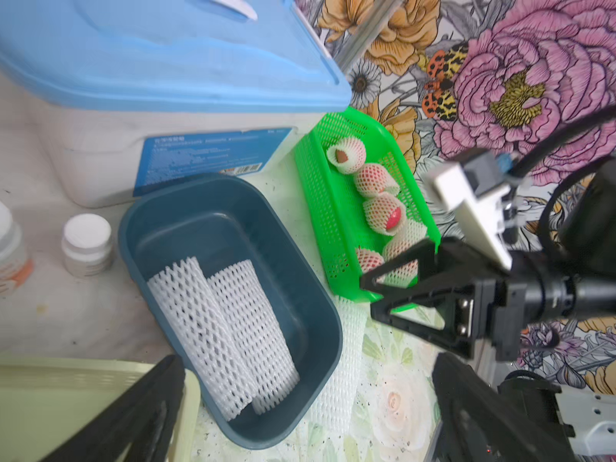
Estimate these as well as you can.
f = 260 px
pixel x=573, y=268 camera range = 8.1 inches
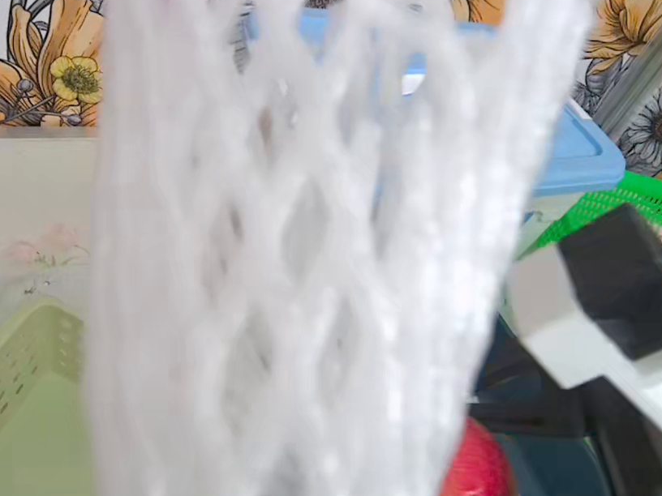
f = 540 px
pixel x=586, y=244 camera range = 6.8 inches
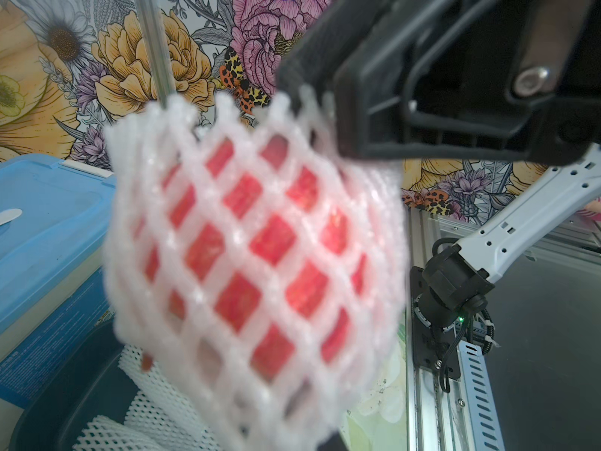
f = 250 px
pixel x=489, y=377 camera range = 16.6 inches
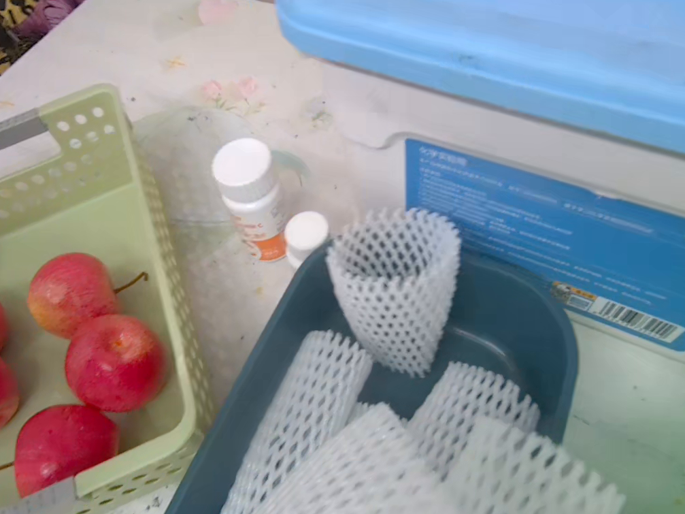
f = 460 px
pixel x=492, y=295 camera range = 11.0 inches
